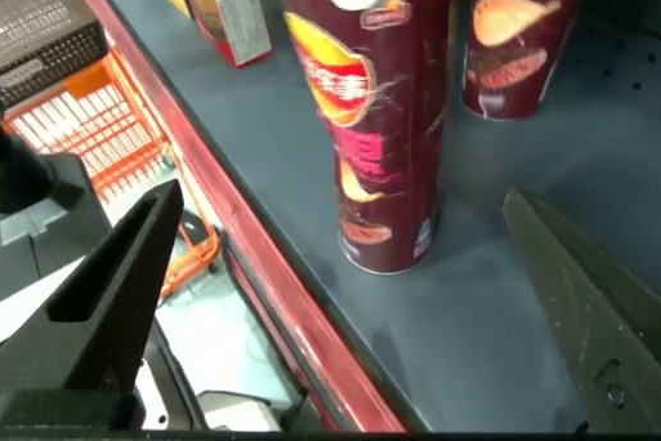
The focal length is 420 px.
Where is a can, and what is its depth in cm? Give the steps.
Position in the image: (526, 7)
Edges: (468, 40), (560, 51)
Size in the image = √((560 - 468)² + (51 - 40)²) = 93 px
True size ≈ 6.4 cm
Distance from the camera = focal length · true size / size in the image = 420 · 6.4 / 93 = 28.9 cm
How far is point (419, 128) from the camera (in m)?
0.17
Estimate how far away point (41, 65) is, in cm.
70.4
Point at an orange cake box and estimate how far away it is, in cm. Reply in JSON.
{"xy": [224, 1], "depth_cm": 39.3}
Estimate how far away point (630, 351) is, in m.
0.07
